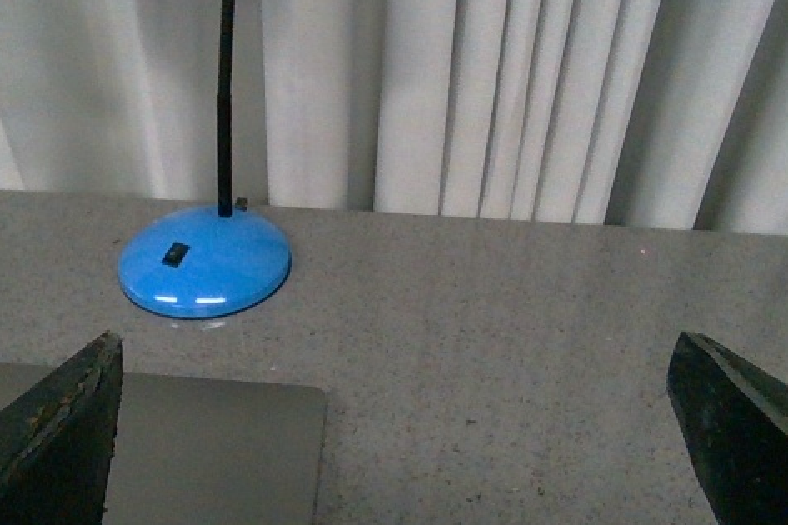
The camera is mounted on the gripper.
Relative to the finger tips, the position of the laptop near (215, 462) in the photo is lower.
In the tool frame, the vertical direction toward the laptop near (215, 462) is down.
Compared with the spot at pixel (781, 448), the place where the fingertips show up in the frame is higher.
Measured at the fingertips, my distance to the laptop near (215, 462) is 31.3 cm.
